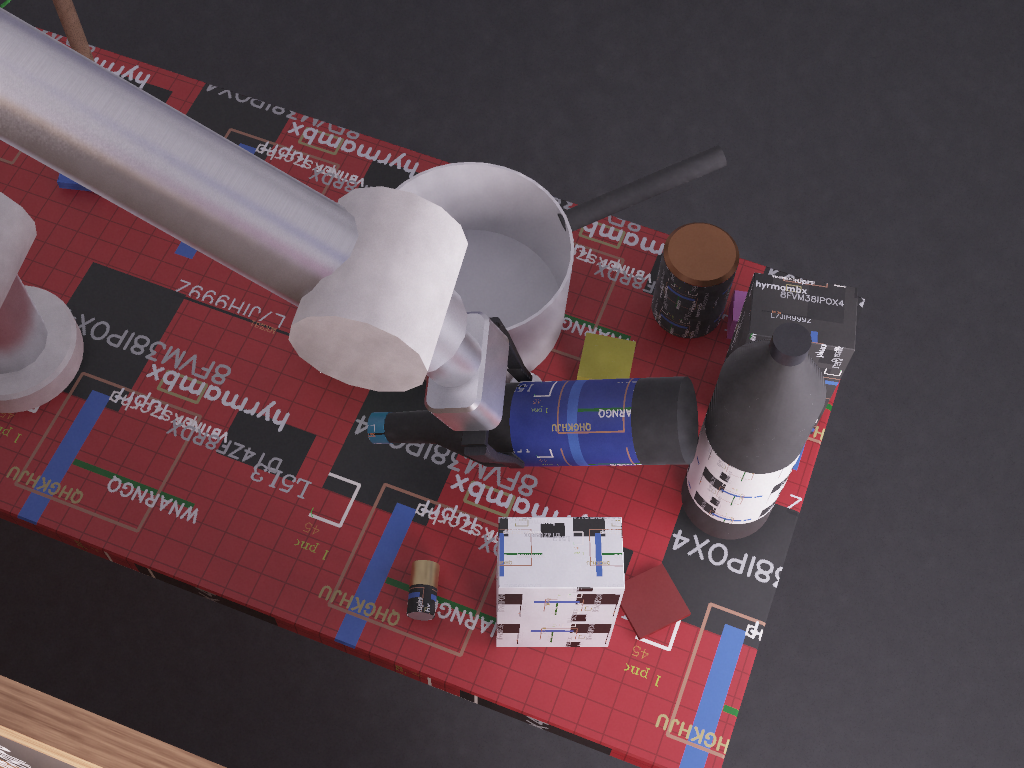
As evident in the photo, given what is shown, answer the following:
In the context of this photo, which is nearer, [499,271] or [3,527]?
[499,271]

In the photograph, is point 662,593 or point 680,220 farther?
point 680,220

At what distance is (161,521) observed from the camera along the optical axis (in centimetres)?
129.4

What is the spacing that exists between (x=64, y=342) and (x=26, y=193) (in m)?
0.22

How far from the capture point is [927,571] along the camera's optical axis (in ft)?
6.32

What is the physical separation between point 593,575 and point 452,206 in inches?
18.70

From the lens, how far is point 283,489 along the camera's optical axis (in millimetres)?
1312

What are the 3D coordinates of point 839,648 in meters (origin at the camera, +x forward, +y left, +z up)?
(1.871, -0.451, -0.364)

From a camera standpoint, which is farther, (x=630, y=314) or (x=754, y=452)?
(x=630, y=314)

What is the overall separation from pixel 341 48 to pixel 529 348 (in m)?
1.19

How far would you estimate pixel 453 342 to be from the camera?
3.271ft

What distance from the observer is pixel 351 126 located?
7.435 feet

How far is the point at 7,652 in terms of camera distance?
1.84 m

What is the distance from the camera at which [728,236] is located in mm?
1326

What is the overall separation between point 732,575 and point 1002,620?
2.593 ft

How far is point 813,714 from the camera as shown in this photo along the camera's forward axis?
1828 millimetres

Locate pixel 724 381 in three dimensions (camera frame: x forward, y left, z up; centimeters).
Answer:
(110.6, -17.3, 0.2)

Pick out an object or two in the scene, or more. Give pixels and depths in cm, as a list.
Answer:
- battery [423,590]: 124.1 cm
